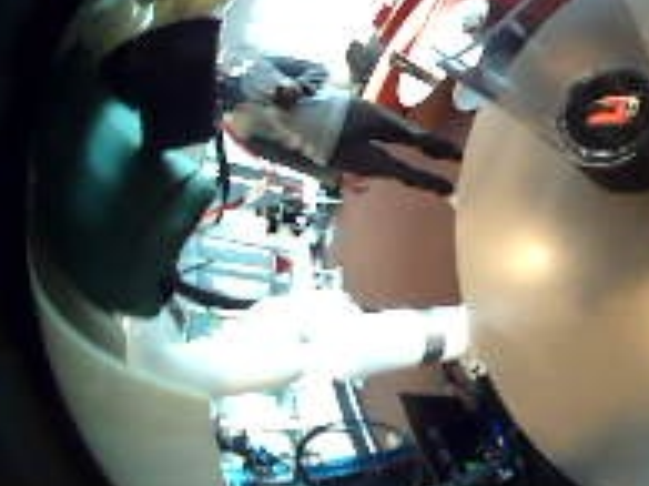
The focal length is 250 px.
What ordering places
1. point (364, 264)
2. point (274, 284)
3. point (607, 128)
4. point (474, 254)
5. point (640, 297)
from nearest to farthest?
point (607, 128) → point (640, 297) → point (474, 254) → point (364, 264) → point (274, 284)

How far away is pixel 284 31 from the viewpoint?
3979 mm

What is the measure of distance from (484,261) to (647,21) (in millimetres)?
467

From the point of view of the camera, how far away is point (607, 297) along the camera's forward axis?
0.464 feet

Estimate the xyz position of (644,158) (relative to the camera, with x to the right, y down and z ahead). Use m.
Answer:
(0.233, -0.066, 0.072)

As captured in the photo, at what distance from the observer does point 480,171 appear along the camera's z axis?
0.37m

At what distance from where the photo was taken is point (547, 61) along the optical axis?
0.07 meters

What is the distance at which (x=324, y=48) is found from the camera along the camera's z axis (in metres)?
4.13

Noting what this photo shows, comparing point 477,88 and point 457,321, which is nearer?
point 477,88

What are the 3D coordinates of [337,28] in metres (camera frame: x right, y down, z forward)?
(-0.256, -3.703, 3.808)

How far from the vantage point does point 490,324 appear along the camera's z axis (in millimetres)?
318

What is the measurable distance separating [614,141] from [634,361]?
0.23 metres

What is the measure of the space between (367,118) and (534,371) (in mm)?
1367

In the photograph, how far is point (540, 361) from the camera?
22.2 centimetres

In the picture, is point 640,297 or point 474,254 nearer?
point 640,297

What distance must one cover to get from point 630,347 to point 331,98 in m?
1.42

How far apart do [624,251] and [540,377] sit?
0.20 m

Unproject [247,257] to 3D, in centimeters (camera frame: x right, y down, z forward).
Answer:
(-140.3, 27.3, 494.7)

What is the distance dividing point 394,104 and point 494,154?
2.53 meters

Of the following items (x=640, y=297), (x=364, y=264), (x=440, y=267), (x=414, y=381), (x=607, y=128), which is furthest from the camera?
(x=364, y=264)

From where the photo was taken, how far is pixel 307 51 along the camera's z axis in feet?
13.84

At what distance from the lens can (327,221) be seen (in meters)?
5.71

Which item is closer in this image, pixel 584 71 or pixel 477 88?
pixel 584 71
